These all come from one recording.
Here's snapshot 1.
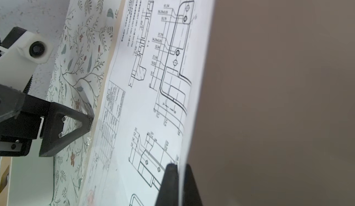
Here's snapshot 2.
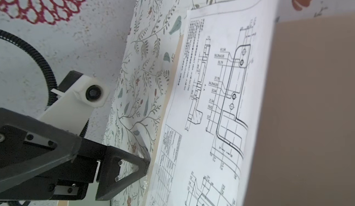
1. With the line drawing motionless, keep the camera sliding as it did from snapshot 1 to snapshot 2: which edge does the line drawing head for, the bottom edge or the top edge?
the bottom edge
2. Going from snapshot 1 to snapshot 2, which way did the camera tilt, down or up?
up
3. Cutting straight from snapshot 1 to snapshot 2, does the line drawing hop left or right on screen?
right
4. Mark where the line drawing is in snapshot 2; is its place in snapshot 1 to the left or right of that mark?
left
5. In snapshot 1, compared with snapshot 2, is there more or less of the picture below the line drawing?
more
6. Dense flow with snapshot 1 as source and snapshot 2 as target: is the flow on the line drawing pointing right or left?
right
